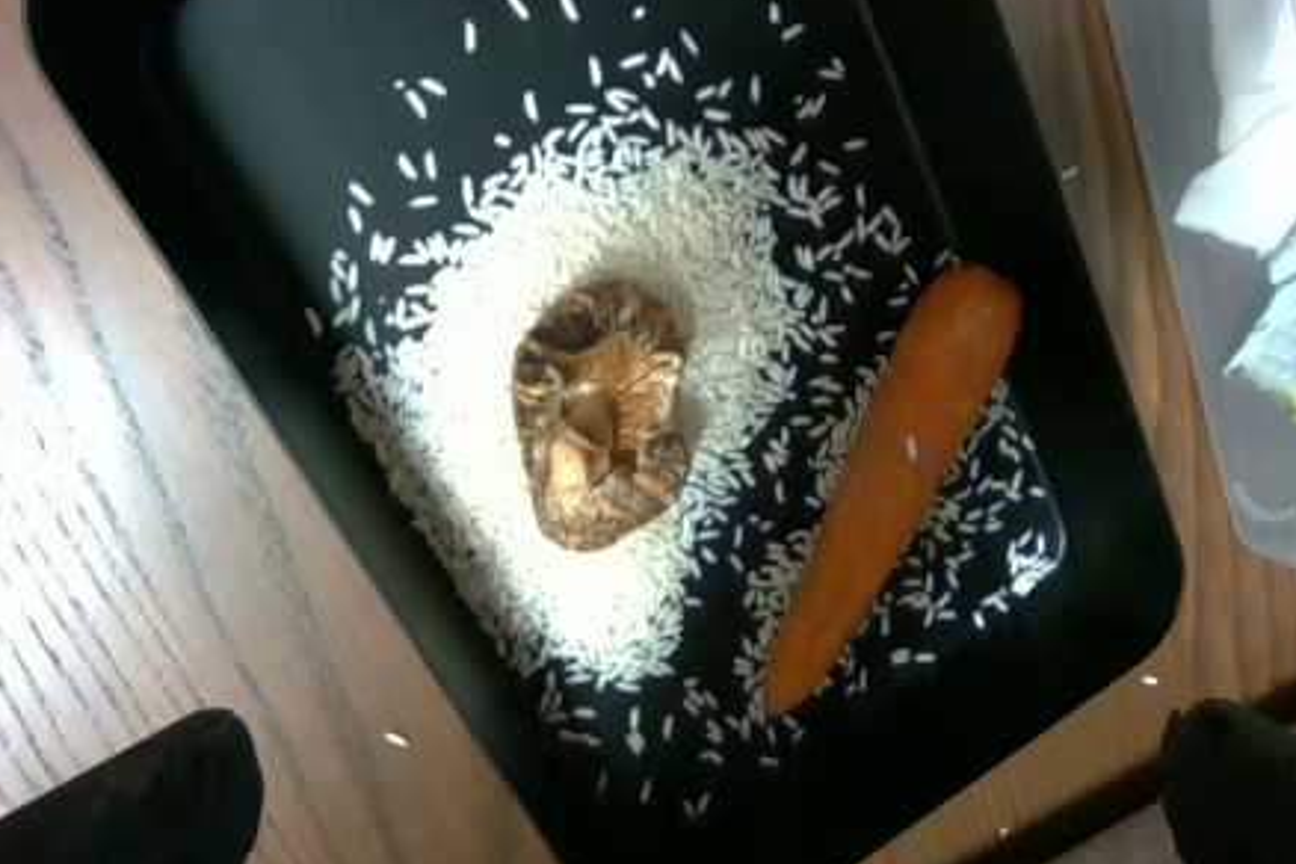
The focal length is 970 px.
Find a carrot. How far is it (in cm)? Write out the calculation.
Pixel: (966, 321)
Edges: (770, 714), (991, 272)
Apparent size = √((991 − 770)² + (714 − 272)²) = 494 px
Physical size ≈ 13.6 cm
Depth = focal length × physical size ÷ apparent size = 970 × 13.6 ÷ 494 = 26.7 cm
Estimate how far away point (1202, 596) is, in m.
0.34
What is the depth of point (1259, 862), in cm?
8.2
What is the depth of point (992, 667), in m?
0.30
